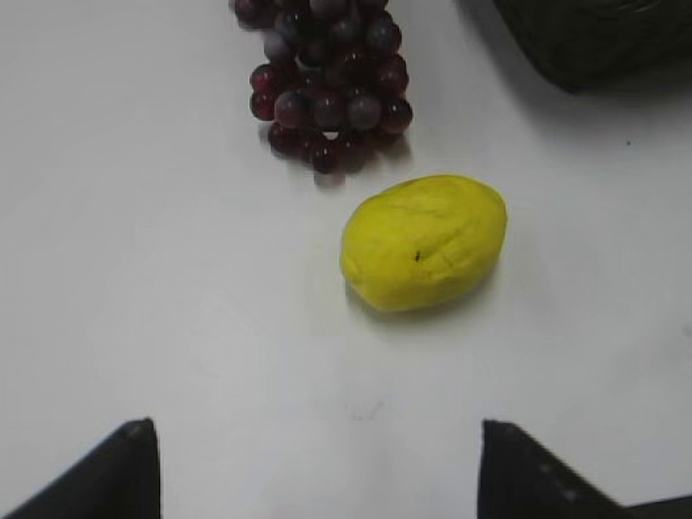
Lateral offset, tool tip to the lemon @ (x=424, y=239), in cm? About 5 centimeters right, I think.
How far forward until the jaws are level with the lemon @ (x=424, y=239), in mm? The lemon @ (x=424, y=239): 155 millimeters.
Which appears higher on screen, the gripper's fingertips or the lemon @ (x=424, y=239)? The lemon @ (x=424, y=239) is higher in the frame.
